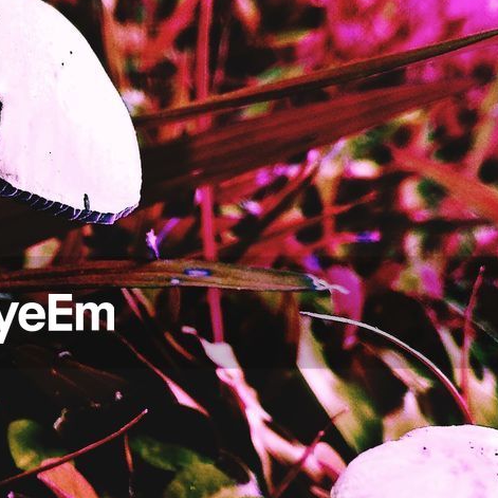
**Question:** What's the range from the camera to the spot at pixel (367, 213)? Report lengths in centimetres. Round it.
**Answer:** 13 centimetres.

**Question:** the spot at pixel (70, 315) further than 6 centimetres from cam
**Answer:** Yep.

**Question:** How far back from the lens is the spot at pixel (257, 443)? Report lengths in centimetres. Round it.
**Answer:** 9 centimetres.

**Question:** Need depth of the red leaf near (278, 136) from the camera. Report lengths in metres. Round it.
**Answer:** 0.10 metres.

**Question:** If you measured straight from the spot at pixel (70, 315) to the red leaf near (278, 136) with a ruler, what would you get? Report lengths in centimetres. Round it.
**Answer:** 3 centimetres.

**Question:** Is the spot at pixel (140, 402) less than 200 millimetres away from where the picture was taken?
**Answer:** Yep.

